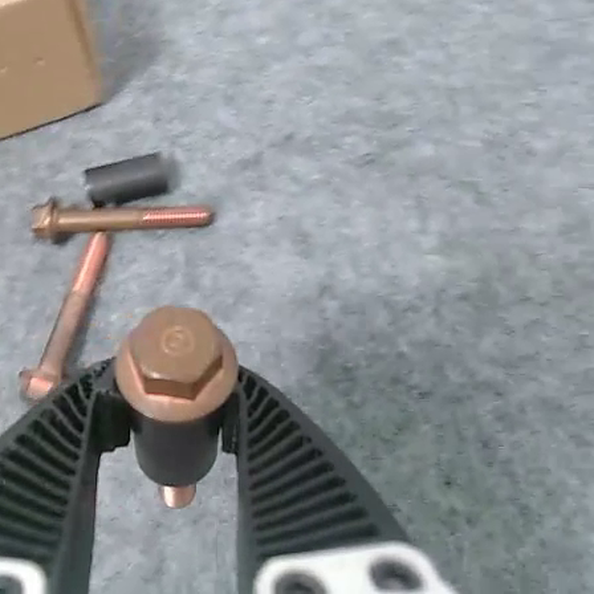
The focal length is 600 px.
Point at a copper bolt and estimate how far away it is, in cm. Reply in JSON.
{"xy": [39, 381], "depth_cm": 22.0}
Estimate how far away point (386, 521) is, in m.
0.085
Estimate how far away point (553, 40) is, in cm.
29.0
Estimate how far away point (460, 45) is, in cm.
29.3
